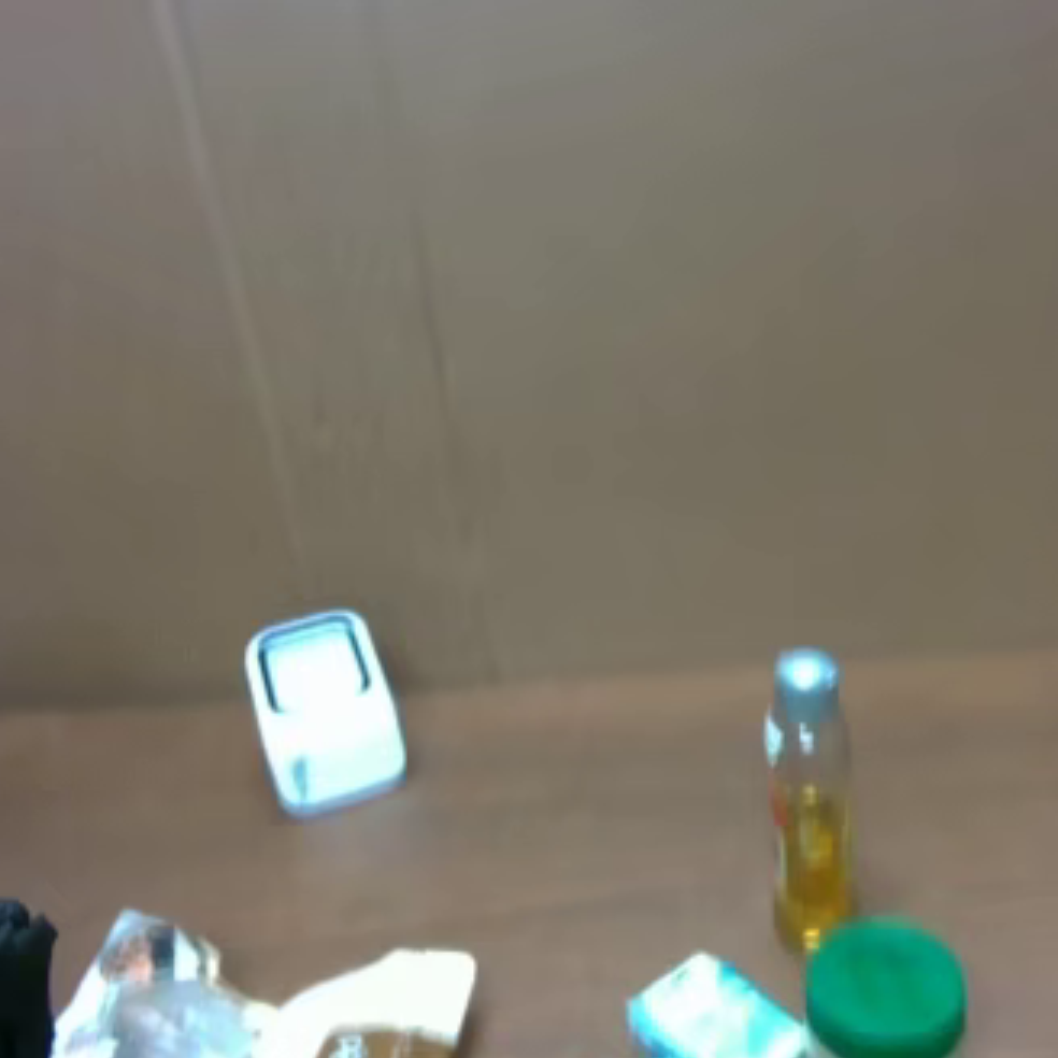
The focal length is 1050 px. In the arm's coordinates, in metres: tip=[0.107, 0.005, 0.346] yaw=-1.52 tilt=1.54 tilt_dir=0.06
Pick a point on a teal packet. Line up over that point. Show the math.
Teal packet: at (711, 1020)
Spot straight below the gripper: below the picture
Gap right in the picture ≈ 0.007 m
Gap up in the picture ≈ 0.276 m
Picture right, in the arm's axes = (cos(yaw), sin(yaw)) = (cos(-1.52), sin(-1.52)) = (0.051, -0.999)
Picture up, in the arm's axes = (-sin(yaw), cos(yaw)) = (0.999, 0.051)
Move = gap right × picture right + gap up × picture up = 0.007 × (0.051, -0.999) + 0.276 × (0.999, 0.051) = (0.276, 0.007) m
Target = tip + move = (0.107, 0.005) + (0.276, 0.007) = (0.383, 0.012) m
Distance to move = √(0.276² + 0.007²) = 0.276 m
Lined up before the move (within 0.02 m)? 0.276 ≥ 0.02, so no
